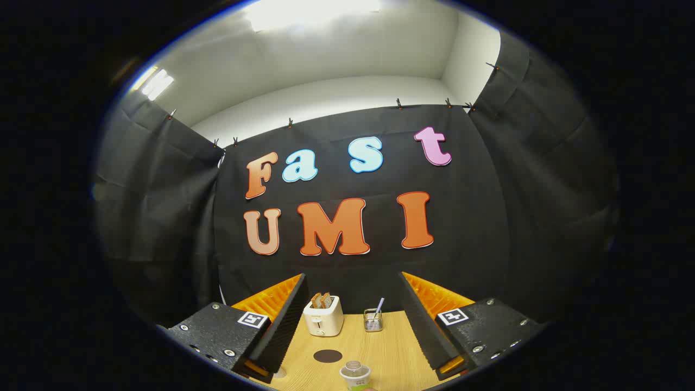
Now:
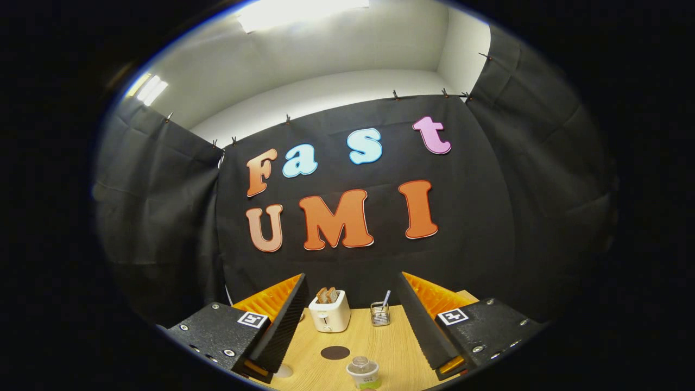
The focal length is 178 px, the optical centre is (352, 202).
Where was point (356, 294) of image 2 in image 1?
[350, 299]
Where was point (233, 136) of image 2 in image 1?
[235, 136]
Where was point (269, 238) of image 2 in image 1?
[266, 241]
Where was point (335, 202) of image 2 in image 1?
[334, 210]
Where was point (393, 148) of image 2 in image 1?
[393, 158]
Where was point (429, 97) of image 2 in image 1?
[432, 107]
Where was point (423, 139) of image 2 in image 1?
[424, 150]
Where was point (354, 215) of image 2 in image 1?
[351, 223]
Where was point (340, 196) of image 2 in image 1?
[339, 204]
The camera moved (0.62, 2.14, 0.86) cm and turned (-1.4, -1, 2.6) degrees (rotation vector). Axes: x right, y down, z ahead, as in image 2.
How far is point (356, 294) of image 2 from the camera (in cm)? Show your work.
Same point in image 1: (350, 299)
Lens distortion: too large to triangulate
Estimated depth ≈ 69.5 cm
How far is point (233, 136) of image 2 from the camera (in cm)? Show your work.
Same point in image 1: (235, 136)
Lens distortion: too large to triangulate
Estimated depth ≈ 122.7 cm
